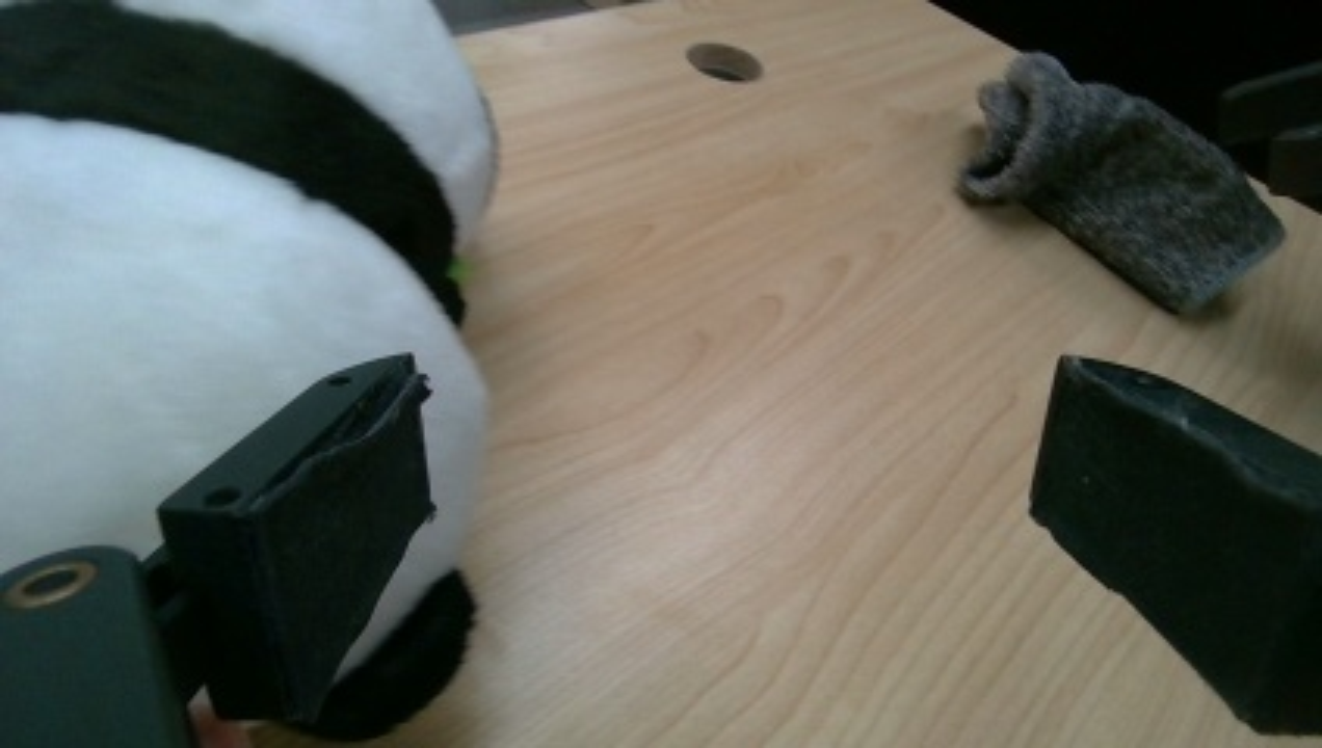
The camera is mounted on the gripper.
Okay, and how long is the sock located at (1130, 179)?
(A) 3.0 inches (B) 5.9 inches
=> B
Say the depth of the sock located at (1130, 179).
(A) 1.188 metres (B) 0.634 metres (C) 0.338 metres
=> C
